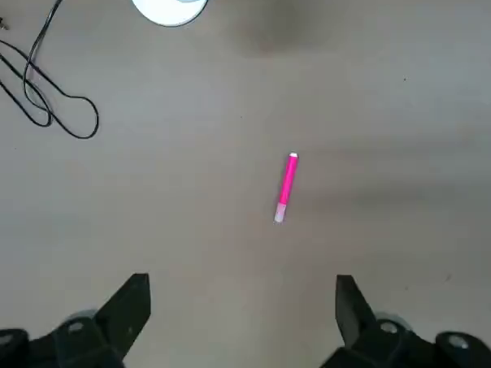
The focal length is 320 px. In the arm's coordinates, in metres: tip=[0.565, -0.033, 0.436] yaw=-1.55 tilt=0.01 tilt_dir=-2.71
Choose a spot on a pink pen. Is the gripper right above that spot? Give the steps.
Pink pen: at (291, 165)
Where the gripper would land: (259, 172)
Offset right in the image ~ 0.057 m
Offset up in the image ~ 0.014 m
Image right, in the arm's axes = (cos(yaw), sin(yaw)) = (cos(-1.55), sin(-1.55)) = (0.021, -1.000)
Image up, in the arm's axes = (-sin(yaw), cos(yaw)) = (1.000, 0.021)
Move = offset right * image right + offset up * image up = 0.057 * (0.021, -1.000) + 0.014 * (1.000, 0.021) = (0.015, -0.057) m
Target = tip + move = (0.565, -0.033) + (0.015, -0.057) = (0.580, -0.090) m
Distance to move = sqrt(0.015**2 + (-0.057)**2) = 0.059 m
Lined up (within 0.02 m)? 0.059 >= 0.02, so no
